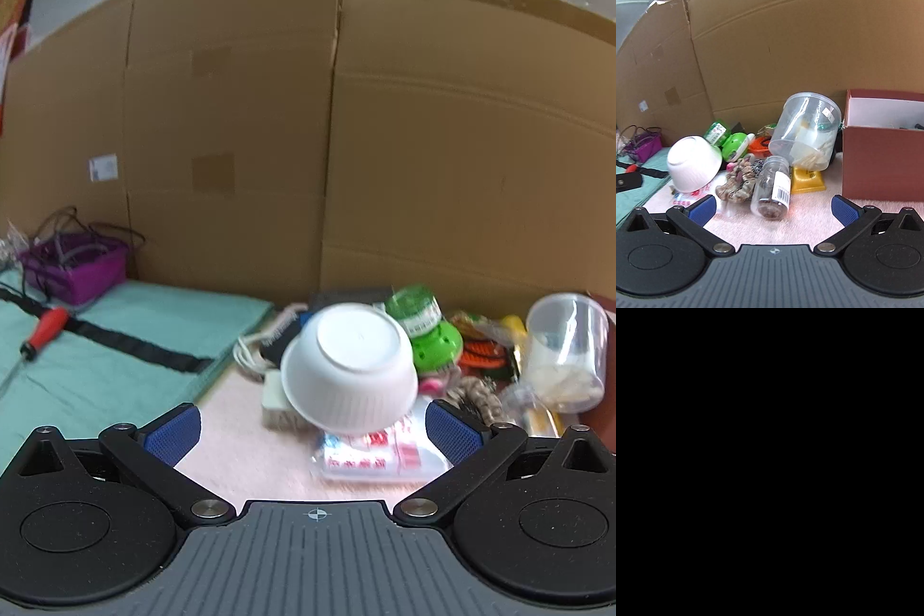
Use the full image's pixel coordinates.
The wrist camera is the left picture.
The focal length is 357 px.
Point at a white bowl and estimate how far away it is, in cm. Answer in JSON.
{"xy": [350, 368], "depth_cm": 24.9}
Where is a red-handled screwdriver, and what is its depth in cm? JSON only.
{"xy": [25, 351], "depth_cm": 33.6}
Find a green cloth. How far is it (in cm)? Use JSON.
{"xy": [62, 377], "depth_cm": 32.5}
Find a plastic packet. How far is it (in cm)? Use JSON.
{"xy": [376, 455], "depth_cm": 24.5}
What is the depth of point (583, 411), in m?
0.286
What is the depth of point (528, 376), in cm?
28.9
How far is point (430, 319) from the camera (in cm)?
29.7
